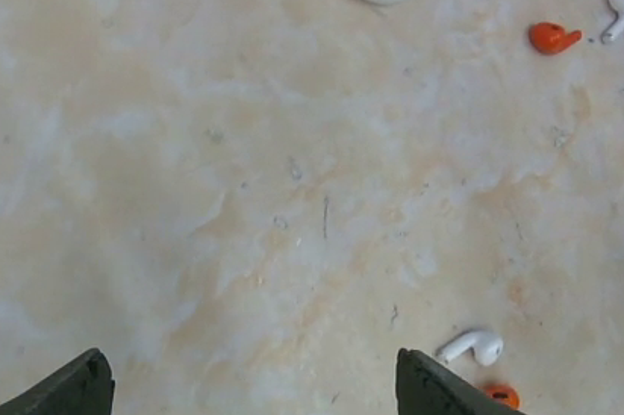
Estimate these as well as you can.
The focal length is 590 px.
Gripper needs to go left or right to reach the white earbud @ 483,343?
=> Right for the white earbud @ 483,343.
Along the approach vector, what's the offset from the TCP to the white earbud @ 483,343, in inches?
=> 3.2 inches from the fingertips.
